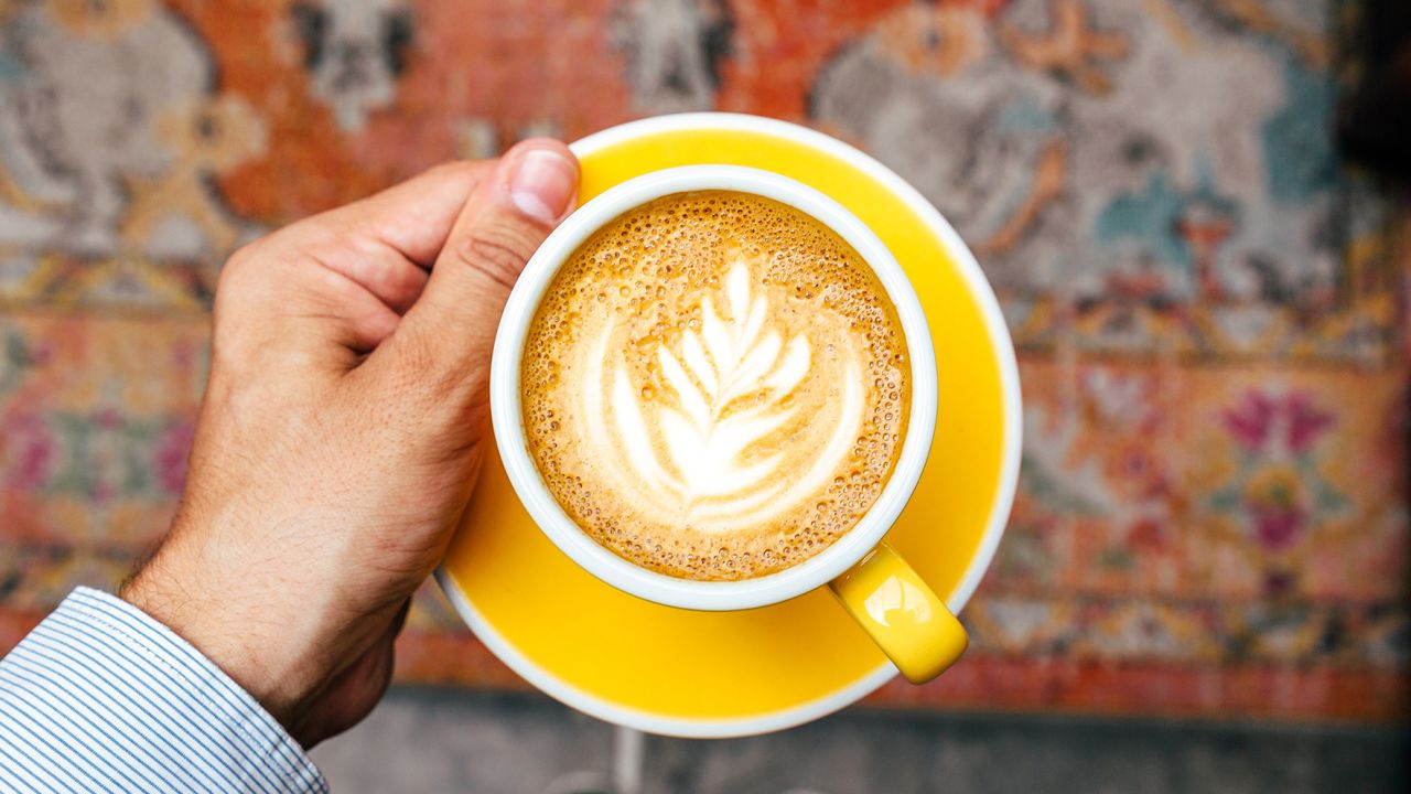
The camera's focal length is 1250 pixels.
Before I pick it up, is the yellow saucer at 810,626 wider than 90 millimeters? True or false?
True.
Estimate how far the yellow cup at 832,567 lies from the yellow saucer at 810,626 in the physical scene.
59 millimeters.
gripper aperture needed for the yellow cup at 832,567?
87 millimeters.
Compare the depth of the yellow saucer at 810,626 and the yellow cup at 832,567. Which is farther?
The yellow saucer.
